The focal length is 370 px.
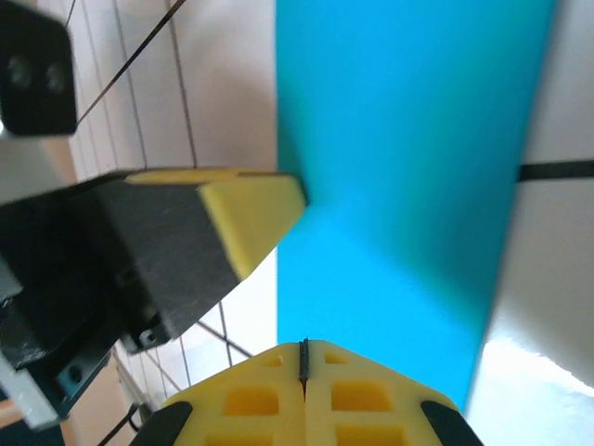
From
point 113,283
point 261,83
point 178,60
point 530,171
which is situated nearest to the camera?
point 530,171

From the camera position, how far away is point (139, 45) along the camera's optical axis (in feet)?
0.832

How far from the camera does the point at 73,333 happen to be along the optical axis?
115 millimetres

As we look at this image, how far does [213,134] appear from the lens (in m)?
0.195

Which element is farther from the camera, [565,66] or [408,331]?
[408,331]

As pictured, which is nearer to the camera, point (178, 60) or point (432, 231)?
point (432, 231)

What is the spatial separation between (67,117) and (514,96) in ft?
0.501

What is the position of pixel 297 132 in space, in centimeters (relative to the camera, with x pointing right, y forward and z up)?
(0.0, 14.1, 3.6)

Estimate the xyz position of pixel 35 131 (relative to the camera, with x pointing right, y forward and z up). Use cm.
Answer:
(-9.1, 12.7, 3.3)

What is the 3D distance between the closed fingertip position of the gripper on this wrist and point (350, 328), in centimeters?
5.1

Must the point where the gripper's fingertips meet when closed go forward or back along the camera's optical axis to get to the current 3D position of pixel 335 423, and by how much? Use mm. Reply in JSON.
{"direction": "back", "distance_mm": 35}

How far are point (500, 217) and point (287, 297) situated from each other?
0.345 feet

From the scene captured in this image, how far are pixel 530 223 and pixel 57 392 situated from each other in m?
0.140

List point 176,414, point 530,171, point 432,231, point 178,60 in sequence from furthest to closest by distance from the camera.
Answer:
1. point 178,60
2. point 432,231
3. point 530,171
4. point 176,414

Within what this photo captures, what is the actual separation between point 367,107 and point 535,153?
5.0 centimetres

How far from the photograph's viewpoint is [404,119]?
0.339 ft

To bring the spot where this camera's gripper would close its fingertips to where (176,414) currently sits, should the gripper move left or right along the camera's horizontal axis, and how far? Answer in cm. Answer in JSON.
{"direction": "left", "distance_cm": 2.2}

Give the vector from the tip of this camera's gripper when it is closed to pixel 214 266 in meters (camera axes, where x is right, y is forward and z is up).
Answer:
(-0.029, 0.029, 0.021)

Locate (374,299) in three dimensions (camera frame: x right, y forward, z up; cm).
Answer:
(2.7, 12.8, -2.5)

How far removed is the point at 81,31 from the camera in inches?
14.93

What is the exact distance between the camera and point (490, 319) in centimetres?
9.6

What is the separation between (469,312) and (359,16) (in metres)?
0.091

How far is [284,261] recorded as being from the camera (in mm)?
167

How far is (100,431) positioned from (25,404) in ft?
2.498

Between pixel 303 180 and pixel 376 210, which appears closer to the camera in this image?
pixel 376 210

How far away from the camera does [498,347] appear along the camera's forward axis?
95 mm

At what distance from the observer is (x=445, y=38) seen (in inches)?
3.53
